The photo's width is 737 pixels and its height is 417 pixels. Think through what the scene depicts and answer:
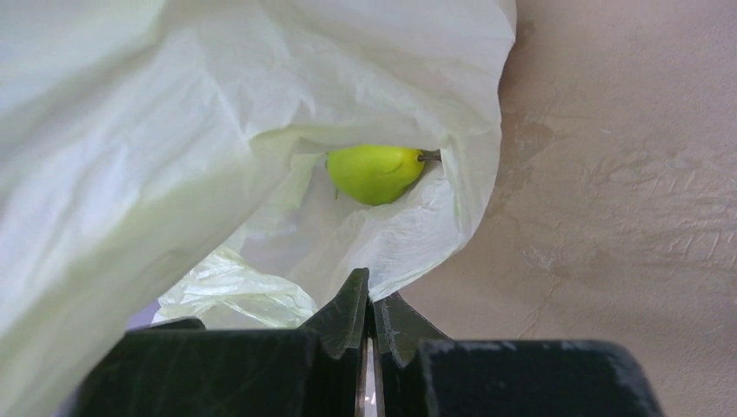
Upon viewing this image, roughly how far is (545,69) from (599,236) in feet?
0.39

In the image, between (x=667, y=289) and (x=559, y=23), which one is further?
(x=559, y=23)

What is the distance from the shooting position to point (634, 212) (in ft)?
0.65

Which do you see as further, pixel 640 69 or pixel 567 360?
pixel 640 69

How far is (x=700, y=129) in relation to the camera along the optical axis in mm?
181

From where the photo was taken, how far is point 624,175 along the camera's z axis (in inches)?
8.02

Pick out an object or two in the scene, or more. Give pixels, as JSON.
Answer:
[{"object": "plastic bag", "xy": [174, 130]}]

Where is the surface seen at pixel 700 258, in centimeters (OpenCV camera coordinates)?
(15.1, 2.1, 17.4)

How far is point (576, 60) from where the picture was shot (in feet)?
0.77

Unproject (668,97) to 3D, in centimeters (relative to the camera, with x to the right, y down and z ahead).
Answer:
(15.2, -6.0, 19.3)

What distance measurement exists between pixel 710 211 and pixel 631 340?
7.2 centimetres

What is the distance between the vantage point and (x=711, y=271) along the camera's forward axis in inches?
6.69

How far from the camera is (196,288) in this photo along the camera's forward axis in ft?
0.85

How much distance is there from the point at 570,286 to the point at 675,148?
8.9 cm

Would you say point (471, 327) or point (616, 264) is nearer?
point (616, 264)

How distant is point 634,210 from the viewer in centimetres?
19.7

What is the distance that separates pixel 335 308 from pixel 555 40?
24.3cm

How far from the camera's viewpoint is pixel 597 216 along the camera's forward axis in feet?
0.69
